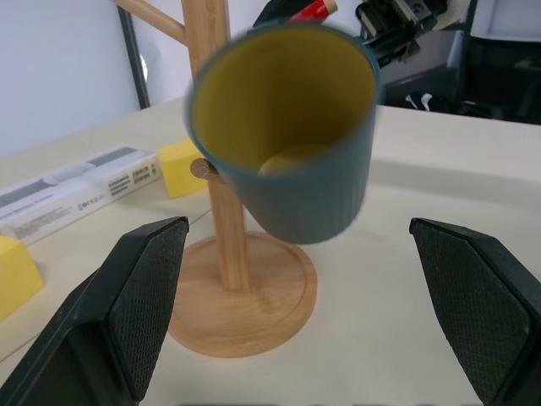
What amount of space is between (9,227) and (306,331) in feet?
0.932

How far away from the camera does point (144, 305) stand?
2.77 inches

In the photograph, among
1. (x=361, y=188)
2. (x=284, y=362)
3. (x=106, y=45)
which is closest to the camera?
(x=361, y=188)

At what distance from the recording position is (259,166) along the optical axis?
19.3 cm

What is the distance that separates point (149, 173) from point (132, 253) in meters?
0.377

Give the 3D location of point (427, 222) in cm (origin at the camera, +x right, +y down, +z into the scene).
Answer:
(4.4, 0.5, 9.4)

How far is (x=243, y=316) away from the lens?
0.759 ft

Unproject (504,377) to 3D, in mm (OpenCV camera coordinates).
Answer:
(44, 32, 61)

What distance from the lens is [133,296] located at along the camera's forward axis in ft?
0.214

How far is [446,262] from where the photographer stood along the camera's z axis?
0.082 metres

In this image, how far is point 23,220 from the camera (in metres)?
0.311

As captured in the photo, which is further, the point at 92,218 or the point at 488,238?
the point at 92,218

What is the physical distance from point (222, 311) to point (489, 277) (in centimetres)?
19.5

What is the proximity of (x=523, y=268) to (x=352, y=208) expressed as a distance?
4.01 inches

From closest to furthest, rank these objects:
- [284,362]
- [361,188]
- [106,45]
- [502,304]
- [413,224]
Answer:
[502,304]
[413,224]
[361,188]
[284,362]
[106,45]

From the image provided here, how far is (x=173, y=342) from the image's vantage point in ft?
0.742

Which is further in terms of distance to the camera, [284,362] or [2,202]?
[2,202]

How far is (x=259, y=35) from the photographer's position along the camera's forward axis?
0.143 metres

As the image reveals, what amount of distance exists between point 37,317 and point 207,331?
13.9cm

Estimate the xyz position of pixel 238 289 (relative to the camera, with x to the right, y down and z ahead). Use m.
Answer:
(-0.024, 0.064, 0.251)

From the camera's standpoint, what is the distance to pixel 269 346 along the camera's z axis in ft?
0.720

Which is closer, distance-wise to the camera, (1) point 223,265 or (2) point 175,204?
(1) point 223,265
